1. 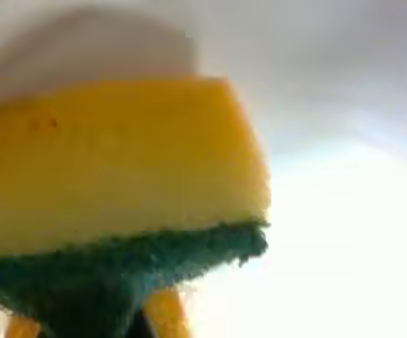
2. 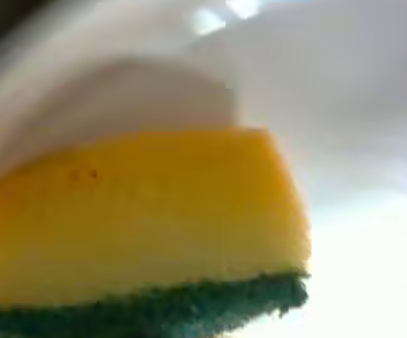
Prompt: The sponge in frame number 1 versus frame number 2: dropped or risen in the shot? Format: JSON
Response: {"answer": "risen"}

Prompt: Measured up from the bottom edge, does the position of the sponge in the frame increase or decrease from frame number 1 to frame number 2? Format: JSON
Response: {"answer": "decrease"}

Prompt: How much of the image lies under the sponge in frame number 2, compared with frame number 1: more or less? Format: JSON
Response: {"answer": "less"}

